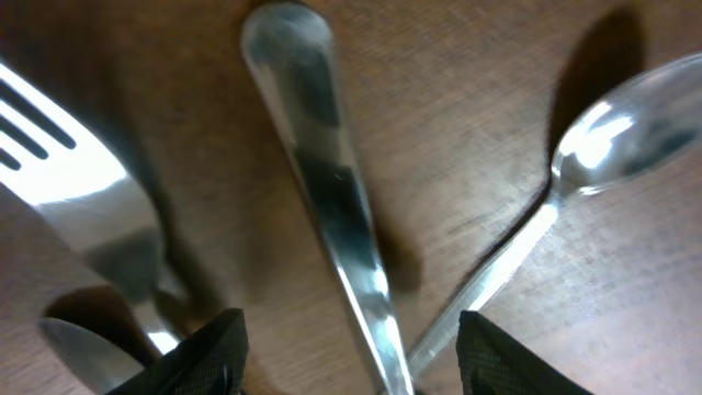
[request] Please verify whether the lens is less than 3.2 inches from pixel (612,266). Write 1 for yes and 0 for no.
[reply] 0
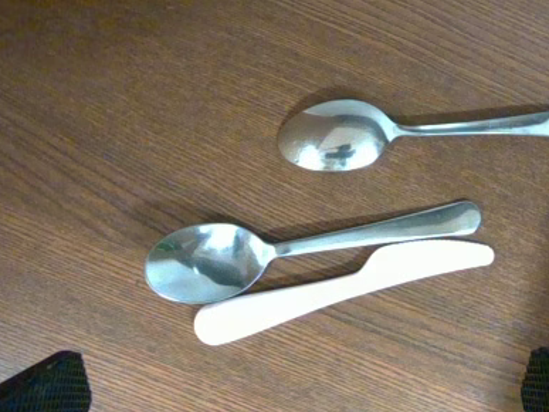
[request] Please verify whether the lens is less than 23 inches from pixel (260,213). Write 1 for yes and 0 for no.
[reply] 1
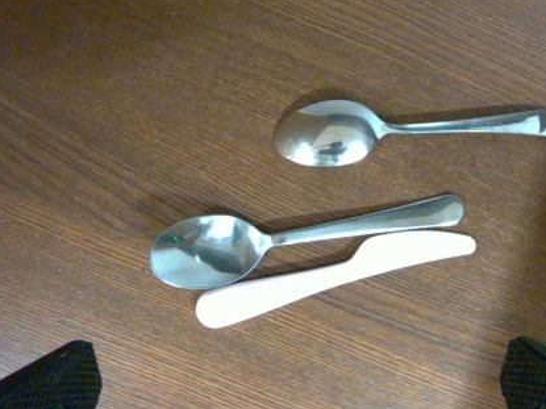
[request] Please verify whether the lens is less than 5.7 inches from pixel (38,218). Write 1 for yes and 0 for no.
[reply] 0
